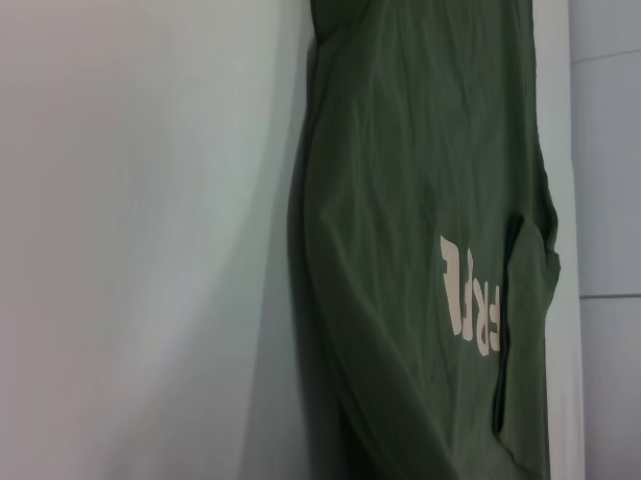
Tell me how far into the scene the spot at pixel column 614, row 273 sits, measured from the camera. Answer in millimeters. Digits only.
908
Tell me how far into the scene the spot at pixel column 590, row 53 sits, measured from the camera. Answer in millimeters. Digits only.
1003
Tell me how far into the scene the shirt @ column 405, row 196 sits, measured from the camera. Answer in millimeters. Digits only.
286
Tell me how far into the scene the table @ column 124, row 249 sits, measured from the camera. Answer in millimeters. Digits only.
142
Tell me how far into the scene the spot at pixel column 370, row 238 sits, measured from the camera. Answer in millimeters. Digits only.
245
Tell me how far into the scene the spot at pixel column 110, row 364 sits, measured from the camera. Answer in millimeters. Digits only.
136
